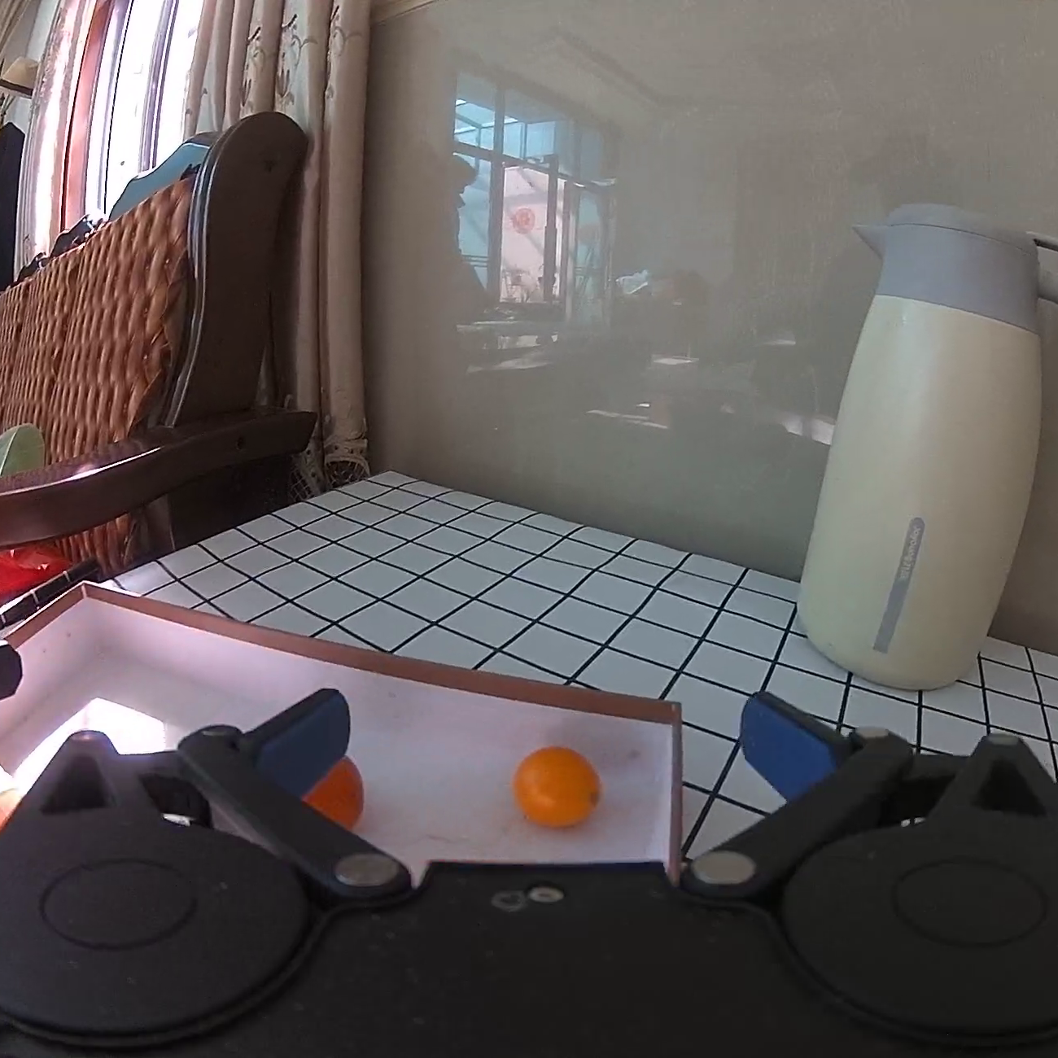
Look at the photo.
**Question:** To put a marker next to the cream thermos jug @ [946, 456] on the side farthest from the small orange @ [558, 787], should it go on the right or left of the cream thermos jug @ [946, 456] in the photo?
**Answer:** right

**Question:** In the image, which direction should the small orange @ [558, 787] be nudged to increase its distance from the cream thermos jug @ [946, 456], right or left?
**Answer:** left

